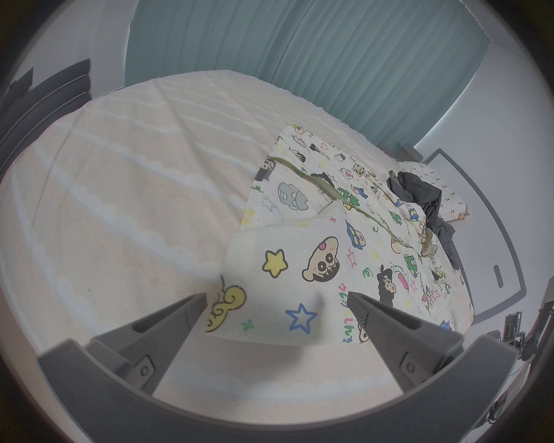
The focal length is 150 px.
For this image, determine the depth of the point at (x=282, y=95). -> About 0.654 m.
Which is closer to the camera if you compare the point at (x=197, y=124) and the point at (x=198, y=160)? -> The point at (x=198, y=160).
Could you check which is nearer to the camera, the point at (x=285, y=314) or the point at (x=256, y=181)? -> The point at (x=285, y=314).
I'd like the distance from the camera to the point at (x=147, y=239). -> About 0.096 m.
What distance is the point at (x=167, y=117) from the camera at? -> About 0.190 m.
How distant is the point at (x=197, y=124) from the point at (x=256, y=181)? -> About 0.165 m.
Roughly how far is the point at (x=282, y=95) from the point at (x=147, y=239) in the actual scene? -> About 0.894 m.
